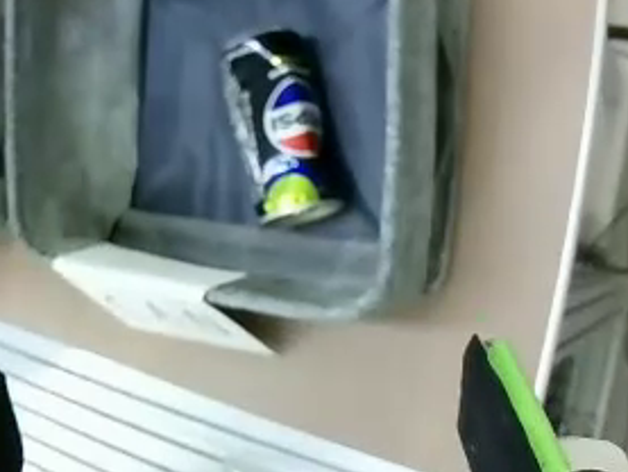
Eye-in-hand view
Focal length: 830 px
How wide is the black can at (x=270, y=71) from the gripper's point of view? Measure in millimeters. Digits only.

55

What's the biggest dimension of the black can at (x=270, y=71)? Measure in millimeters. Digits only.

116

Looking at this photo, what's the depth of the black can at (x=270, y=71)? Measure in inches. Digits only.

19.0

